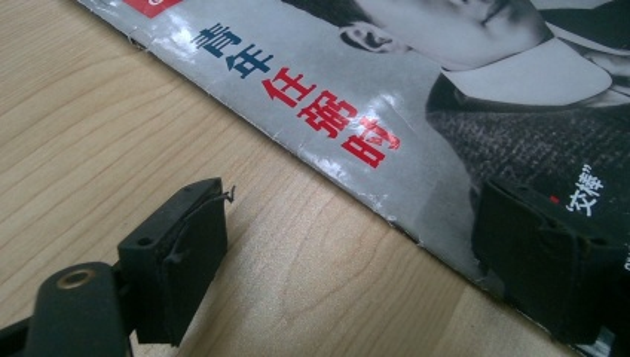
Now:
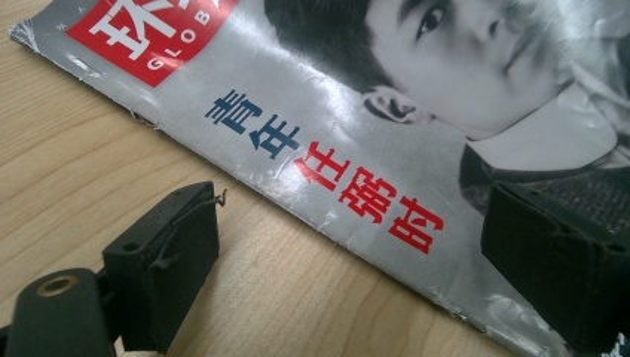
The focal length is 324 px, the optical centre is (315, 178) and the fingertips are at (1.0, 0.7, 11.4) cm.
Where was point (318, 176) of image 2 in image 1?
[282, 95]
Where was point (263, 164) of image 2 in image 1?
[233, 82]
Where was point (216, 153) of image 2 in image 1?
[193, 71]
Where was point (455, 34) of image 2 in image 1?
out of view
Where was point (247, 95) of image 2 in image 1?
[230, 28]
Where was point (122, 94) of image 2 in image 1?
[123, 23]
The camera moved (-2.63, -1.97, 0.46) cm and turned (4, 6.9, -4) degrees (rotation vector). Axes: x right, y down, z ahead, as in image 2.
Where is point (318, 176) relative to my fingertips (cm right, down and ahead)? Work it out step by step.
In image 1: (282, 95)
Lens distortion: small
Without the rotation = (282, 95) rotated by (-4, -6.9, 4) degrees = (248, 114)
Parallax in x = 248 - 318 = -70 px
Pixels from centre = 248 - 315 = -67 px
Depth = (focal length · move right - pixels from centre · move ahead) / parallax = (324 · (-2.63) - (-67) · 0.46) / (-70) = (-852.12 - (-30.82)) / (-70) = -821.3 / (-70) = 11.7 cm
Right of the camera = (x - centre x) · depth / focal length = (318 - 315) · 11.7 / 324 = 0.1 cm
Down from the camera = (y - centre y) · depth / focal length = (176 - 178) · 11.7 / 324 = -0.1 cm
From the fingertips = (right, down, depth) - fingertips = (0.1, -0.1, 11.7) - (1.0, 0.7, 11.4) = (-0.9, -0.8, 0.3) cm
Between the fingers? maybe
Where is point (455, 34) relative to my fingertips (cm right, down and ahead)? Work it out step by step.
In image 1: out of view, so can't triangulate
Depth by eye ≈ 14.9 cm
Right of the camera = (x - centre x) · depth / focal length = (455 - 315) · 14.9 / 324 = 6.4 cm
Down from the camera = (y - centre y) · depth / focal length = (34 - 178) · 14.9 / 324 = -6.6 cm
From the fingertips = (right, down, depth) - fingertips = (6.4, -6.6, 14.9) - (1.0, 0.7, 11.4) = (5.4, -7.3, 3.5) cm
Between the fingers? no
